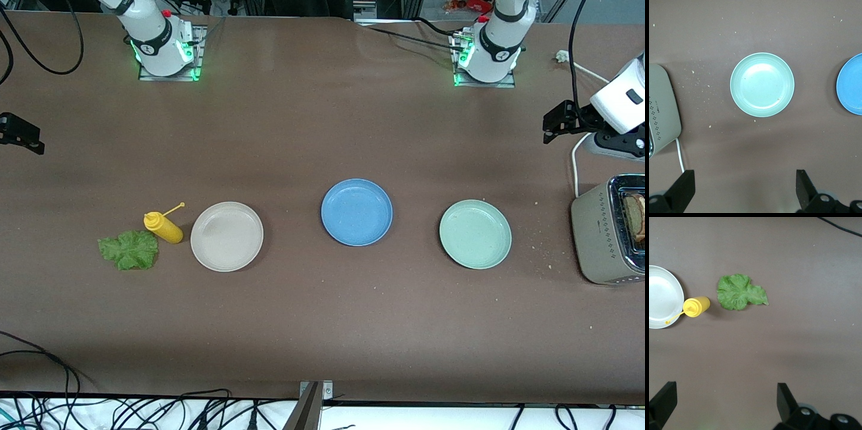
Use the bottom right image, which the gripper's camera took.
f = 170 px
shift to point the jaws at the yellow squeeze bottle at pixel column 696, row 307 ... 3.6 in left, 2.8 in up
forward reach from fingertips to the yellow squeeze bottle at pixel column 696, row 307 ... 10.5 in
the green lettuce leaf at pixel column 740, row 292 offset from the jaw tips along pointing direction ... 15.5 in
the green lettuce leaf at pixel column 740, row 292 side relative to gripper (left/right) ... right
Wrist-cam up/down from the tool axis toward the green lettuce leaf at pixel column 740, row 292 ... up
